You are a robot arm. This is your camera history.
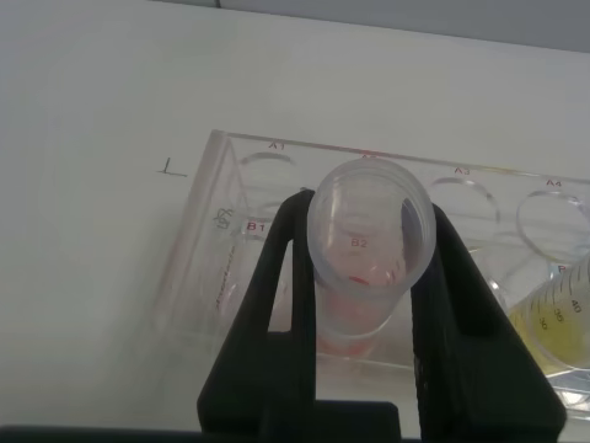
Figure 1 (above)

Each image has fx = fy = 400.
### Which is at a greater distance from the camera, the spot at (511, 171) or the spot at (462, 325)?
The spot at (511, 171)

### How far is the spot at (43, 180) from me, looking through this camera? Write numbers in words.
Two hundred thirty-seven millimetres

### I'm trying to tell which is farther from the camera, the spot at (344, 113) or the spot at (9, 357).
The spot at (344, 113)

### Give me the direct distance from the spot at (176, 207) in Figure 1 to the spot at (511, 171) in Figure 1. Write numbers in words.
One hundred ninety-eight millimetres

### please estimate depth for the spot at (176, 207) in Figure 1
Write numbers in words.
Two hundred twenty-six millimetres

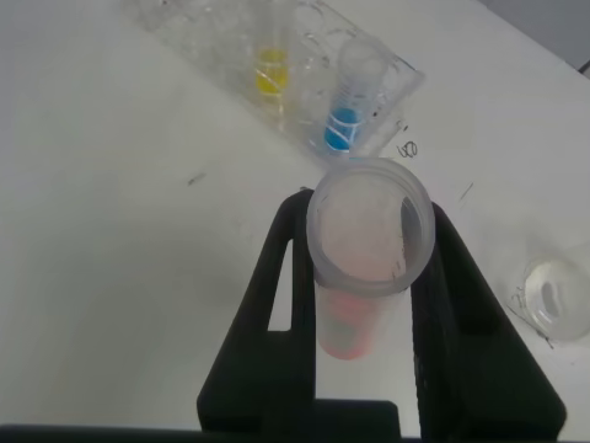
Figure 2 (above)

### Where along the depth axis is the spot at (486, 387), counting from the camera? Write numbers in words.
Sixty-six millimetres

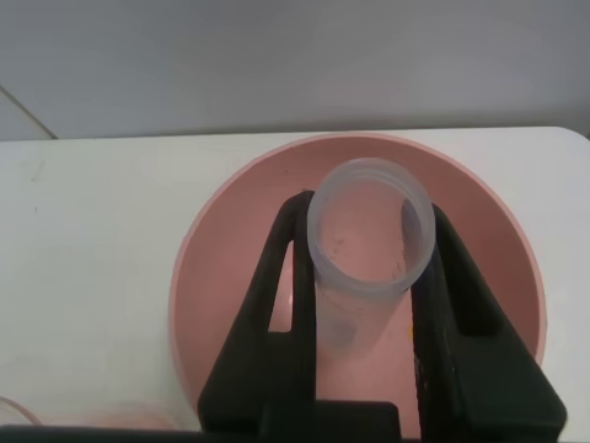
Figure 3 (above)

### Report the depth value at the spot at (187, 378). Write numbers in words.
One hundred fifty-one millimetres

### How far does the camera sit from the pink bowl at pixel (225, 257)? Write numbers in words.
One hundred ninety-five millimetres

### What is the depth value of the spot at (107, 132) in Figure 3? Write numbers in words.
Two hundred ninety-six millimetres

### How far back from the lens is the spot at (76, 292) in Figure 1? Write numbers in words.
Two hundred six millimetres

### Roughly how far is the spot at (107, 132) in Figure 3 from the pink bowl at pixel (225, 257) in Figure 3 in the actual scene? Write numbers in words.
One hundred sixty-four millimetres

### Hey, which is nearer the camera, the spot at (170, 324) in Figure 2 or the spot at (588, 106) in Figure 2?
The spot at (170, 324) in Figure 2

